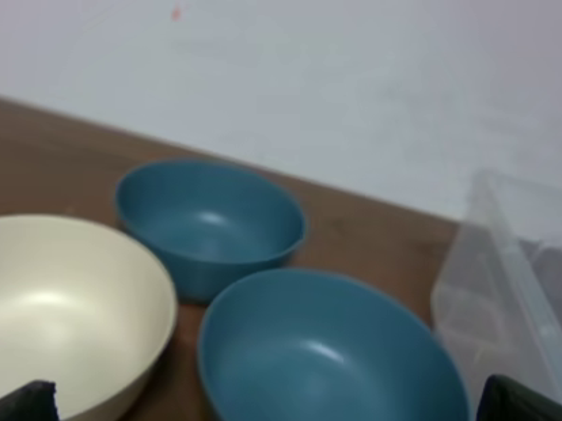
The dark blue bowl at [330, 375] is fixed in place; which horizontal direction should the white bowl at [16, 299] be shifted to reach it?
Right
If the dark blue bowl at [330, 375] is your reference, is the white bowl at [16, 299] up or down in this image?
Up
